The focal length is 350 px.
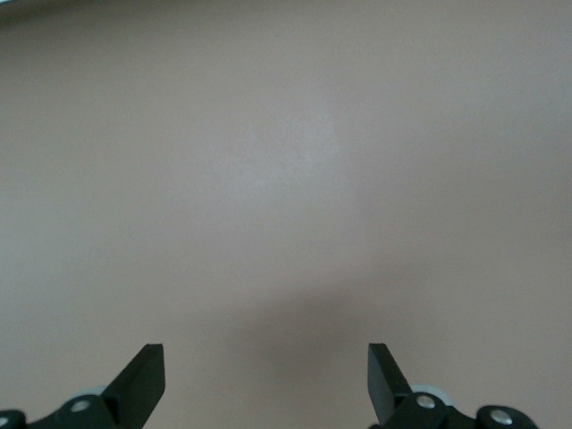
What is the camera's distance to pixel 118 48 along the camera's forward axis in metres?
0.470

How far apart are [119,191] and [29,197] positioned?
124 millimetres

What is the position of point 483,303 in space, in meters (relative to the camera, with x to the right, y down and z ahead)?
(0.259, 0.113, 0.458)

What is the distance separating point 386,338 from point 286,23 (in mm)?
445

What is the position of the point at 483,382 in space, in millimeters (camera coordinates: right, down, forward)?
(259, 219, 456)

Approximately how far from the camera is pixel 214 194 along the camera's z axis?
0.466 m

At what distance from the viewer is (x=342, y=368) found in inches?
18.10

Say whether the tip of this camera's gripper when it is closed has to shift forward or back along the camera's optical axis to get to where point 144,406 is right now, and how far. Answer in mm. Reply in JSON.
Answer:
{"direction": "back", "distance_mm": 33}

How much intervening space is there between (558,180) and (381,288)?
27.7 centimetres

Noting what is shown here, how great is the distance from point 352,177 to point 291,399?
30.8cm

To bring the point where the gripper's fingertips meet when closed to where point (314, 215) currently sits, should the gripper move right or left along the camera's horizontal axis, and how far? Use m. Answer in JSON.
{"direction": "right", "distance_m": 0.044}

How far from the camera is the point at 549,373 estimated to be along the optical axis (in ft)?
1.492

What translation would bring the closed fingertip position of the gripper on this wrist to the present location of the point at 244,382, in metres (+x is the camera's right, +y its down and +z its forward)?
(-0.049, 0.157, 0.297)

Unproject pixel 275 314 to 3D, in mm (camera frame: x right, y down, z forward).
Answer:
(-17, 128, 462)

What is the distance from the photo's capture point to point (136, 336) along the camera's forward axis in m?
0.465

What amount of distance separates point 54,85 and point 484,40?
23.20 inches

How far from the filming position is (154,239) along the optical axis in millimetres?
467

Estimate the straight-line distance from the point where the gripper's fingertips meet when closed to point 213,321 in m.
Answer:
0.322

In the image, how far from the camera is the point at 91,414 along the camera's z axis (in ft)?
0.326

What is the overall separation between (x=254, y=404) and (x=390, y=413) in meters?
0.399

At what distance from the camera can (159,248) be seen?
466mm

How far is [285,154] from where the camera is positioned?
46.6 cm
